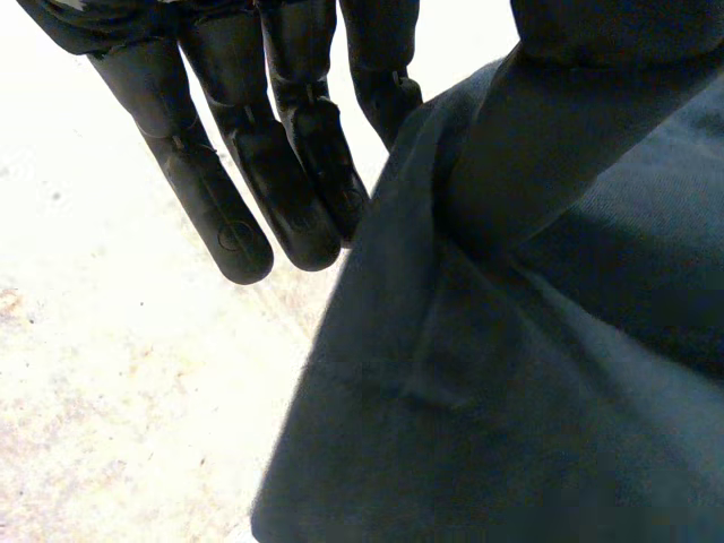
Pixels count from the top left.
> How far is the spot at pixel (19, 117) from me, looking through this camera?
0.557 m
> I want to know how far the spot at pixel (52, 51) is from the camera.
0.583 m
> How much distance separates the camera from the spot at pixel (283, 328)?
0.667 m
> How far off is the spot at pixel (127, 264) from whoever took this picture?
0.588 m
> From the viewpoint of this shot, is the spot at pixel (212, 351) under 0.41 m away? Answer yes or no.
No
> Straight-line distance, the spot at pixel (19, 117) to the spot at pixel (212, 351)?
0.385 m
